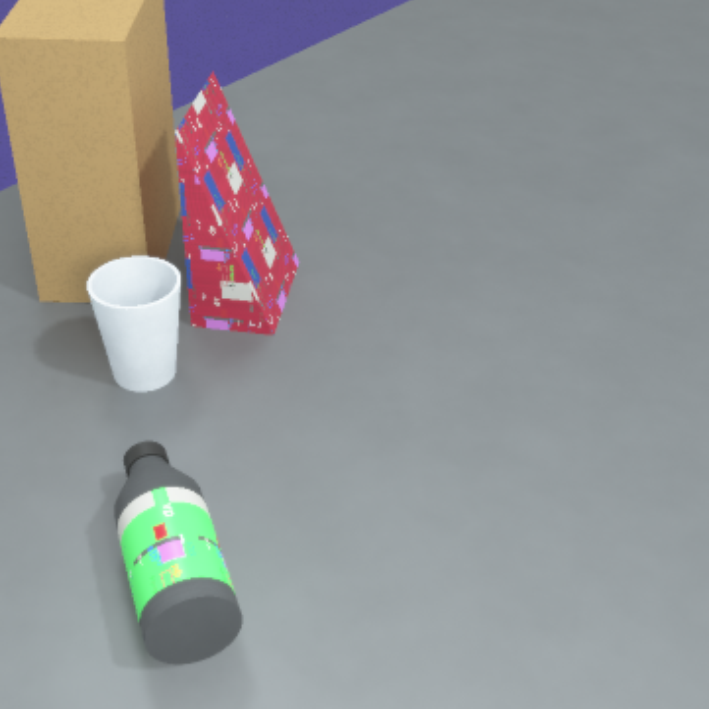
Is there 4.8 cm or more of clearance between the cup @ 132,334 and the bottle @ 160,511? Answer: yep
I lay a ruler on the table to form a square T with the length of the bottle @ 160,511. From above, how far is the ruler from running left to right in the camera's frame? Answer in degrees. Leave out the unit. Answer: 20
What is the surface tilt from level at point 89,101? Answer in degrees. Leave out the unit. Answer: 90
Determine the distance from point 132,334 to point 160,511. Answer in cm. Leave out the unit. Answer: 18.1
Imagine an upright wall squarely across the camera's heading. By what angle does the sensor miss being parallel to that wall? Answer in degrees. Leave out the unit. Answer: 38
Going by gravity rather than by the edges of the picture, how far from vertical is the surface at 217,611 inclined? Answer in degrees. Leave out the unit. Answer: 0
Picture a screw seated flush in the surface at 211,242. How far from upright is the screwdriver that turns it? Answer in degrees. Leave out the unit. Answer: 90
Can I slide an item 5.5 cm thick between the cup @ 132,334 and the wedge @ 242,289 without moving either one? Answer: nope
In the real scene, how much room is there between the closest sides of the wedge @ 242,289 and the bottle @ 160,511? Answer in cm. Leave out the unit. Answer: 18.3
